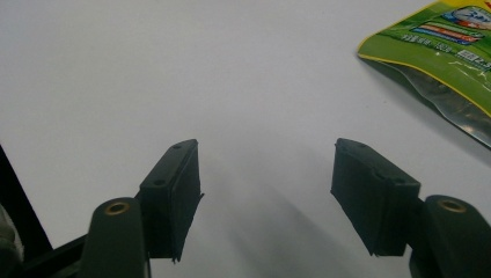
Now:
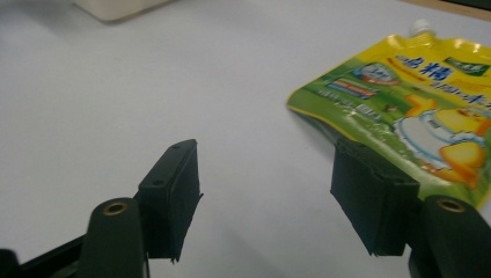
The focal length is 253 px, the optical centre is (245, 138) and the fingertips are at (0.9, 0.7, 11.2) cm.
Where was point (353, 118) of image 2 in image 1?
[453, 65]
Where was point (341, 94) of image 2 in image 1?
[433, 39]
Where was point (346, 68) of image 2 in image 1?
[431, 14]
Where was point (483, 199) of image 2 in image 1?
out of view
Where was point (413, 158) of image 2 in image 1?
out of view
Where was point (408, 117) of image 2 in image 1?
out of view
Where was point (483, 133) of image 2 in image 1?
out of view
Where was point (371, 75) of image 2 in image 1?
[469, 19]
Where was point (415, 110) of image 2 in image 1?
out of view
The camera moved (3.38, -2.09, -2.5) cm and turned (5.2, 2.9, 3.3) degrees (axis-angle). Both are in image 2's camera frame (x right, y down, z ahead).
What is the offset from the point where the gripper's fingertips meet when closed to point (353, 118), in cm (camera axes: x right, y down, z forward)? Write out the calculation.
In image 1: (453, 65)
Lens distortion: small
Corrected for the turn = (453, 65) rotated by (-5.2, -2.9, -3.3) degrees = (424, 81)
Disparity in x = 424 - 353 = 71 px
Pixels from centre = 424 - 245 = 179 px
Depth = (focal length * move right - pixels from centre * move ahead) / disparity = (253 * 3.38 - 179 * (-2.5)) / 71 = (855.14 - (-447.5)) / 71 = 1302.64 / 71 = 18.3 cm
Right of the camera = (x - centre x) * depth / focal length = (353 - 245) * 18.3 / 253 = 7.8 cm
Down from the camera = (y - centre y) * depth / focal length = (118 - 138) * 18.3 / 253 = -1.4 cm
Offset = (right, down, depth) - fingertips = (7.8, -1.4, 18.3) - (0.9, 0.7, 11.2) = (6.9, -2.1, 7.1) cm
Between the fingers? no
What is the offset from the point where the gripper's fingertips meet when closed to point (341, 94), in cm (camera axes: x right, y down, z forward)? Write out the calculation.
In image 1: (433, 39)
Lens distortion: small
Corrected for the turn = (433, 39) rotated by (-5.2, -2.9, -3.3) degrees = (403, 58)
Disparity in x = 403 - 341 = 62 px
Pixels from centre = 403 - 245 = 158 px
Depth = (focal length * move right - pixels from centre * move ahead) / disparity = (253 * 3.38 - 158 * (-2.5)) / 62 = (855.14 - (-395)) / 62 = 1250.14 / 62 = 20.2 cm
Right of the camera = (x - centre x) * depth / focal length = (341 - 245) * 20.2 / 253 = 7.7 cm
Down from the camera = (y - centre y) * depth / focal length = (94 - 138) * 20.2 / 253 = -3.5 cm
Offset = (right, down, depth) - fingertips = (7.7, -3.5, 20.2) - (0.9, 0.7, 11.2) = (6.8, -4.2, 9.0) cm
Between the fingers? no
